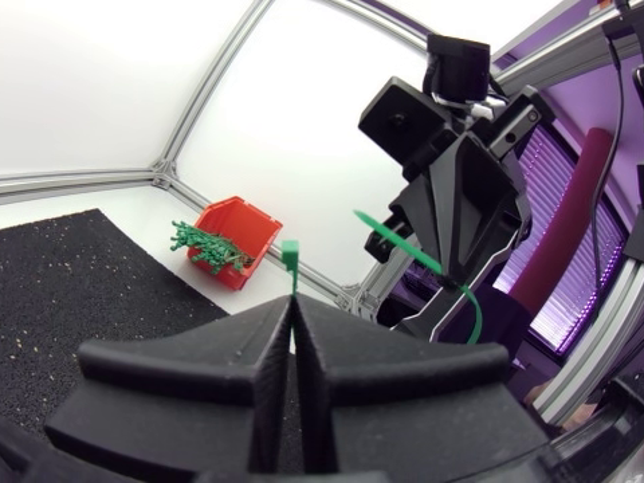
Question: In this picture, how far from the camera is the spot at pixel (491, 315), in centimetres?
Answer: 100cm

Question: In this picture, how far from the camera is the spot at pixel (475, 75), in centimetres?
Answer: 19cm

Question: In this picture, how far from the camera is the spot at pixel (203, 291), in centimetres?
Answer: 53cm

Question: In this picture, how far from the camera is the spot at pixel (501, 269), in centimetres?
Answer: 184cm

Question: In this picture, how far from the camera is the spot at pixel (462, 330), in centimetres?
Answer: 99cm

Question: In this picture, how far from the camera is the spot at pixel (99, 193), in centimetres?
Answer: 56cm

